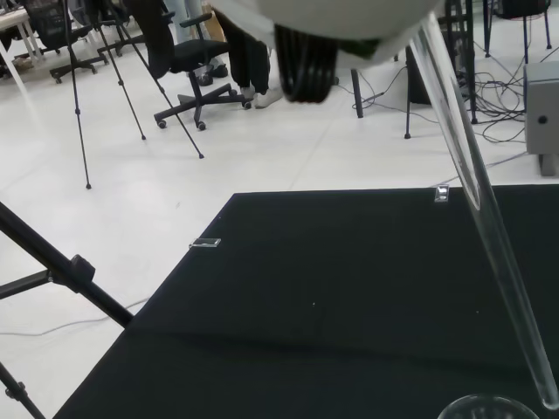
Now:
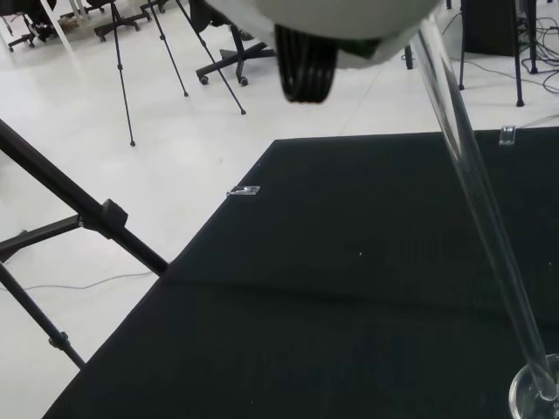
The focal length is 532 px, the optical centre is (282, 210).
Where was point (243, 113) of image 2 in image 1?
[201, 157]
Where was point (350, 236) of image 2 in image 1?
[305, 286]
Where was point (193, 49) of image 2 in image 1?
[151, 95]
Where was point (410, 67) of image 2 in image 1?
[360, 116]
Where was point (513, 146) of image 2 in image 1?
[446, 203]
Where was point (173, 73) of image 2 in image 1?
[130, 117]
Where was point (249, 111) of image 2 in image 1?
[207, 155]
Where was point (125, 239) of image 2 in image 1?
[91, 292]
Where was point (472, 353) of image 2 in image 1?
[411, 393]
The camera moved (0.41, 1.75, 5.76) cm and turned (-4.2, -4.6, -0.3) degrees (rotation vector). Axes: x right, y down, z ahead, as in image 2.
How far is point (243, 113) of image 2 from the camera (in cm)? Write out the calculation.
Same point in image 1: (201, 157)
Lens distortion: small
Without the rotation = (201, 157) rotated by (4.2, 4.6, 0.3) degrees = (244, 118)
Parallax in y = 118 − 113 = 5 px, too small to triangulate
Depth ≈ 298.4 cm
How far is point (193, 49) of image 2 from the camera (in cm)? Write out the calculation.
Same point in image 1: (151, 95)
Lens distortion: small
Without the rotation = (151, 95) rotated by (4.2, 4.6, 0.3) degrees = (194, 55)
Parallax in y = 55 − 49 = 6 px, too small to triangulate
Depth ≈ 434.0 cm
